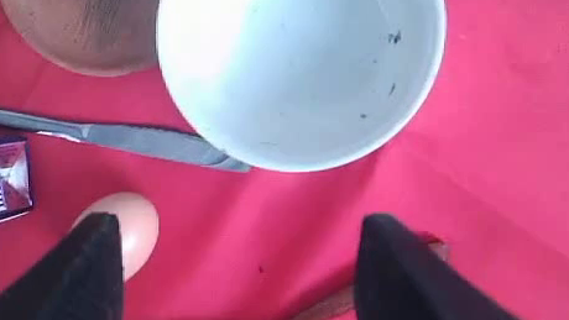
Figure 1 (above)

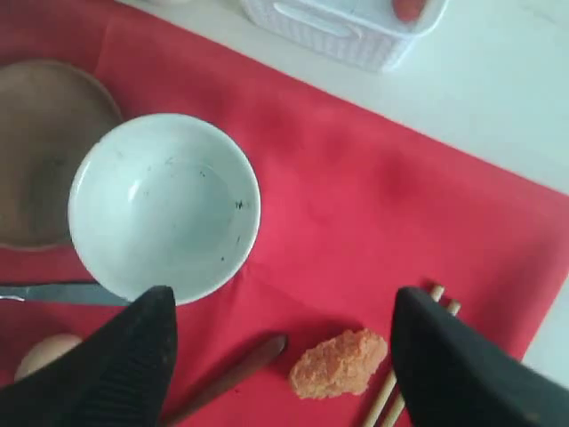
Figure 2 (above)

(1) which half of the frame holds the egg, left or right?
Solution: left
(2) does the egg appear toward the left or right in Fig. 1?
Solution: left
